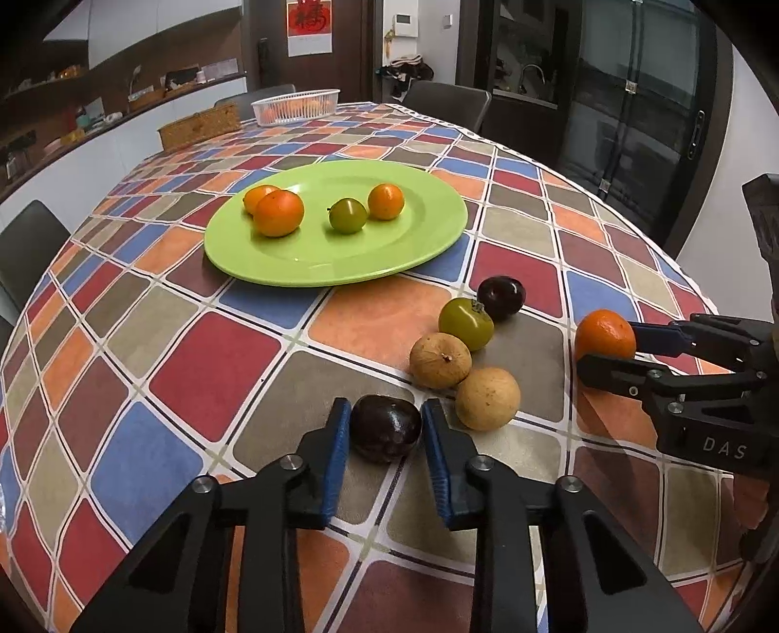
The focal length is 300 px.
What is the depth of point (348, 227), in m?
0.209
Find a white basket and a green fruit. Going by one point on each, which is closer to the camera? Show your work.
White basket: pixel (298, 106), depth ≈ 60.5 cm
Green fruit: pixel (463, 317), depth ≈ 14.0 cm
Depths: 14.0 < 60.5
Closer: green fruit
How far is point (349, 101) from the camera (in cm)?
184.7
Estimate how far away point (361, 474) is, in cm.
11.4
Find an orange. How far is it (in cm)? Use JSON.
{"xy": [604, 332], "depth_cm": 12.7}
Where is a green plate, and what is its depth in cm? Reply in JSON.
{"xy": [315, 255], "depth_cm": 20.1}
